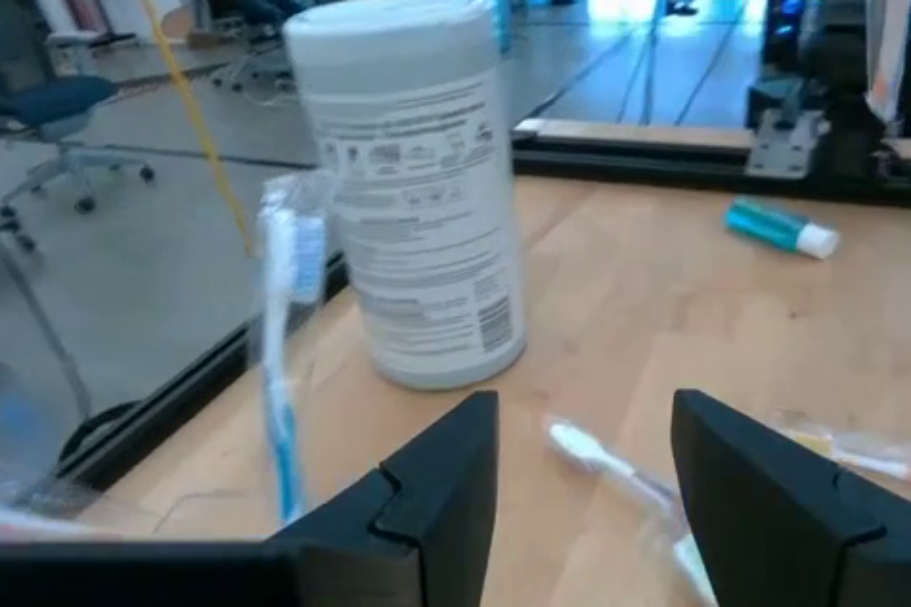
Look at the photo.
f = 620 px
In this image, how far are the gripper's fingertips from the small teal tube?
That's about 441 mm.
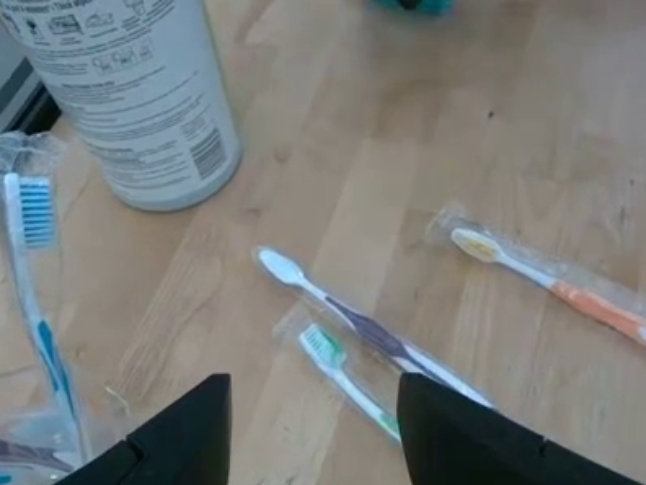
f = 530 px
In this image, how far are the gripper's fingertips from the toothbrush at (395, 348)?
That's about 204 mm.
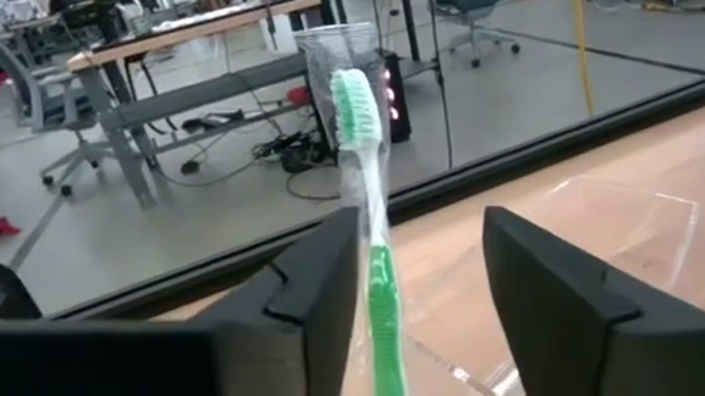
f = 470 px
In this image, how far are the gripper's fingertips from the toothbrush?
That's about 68 mm.
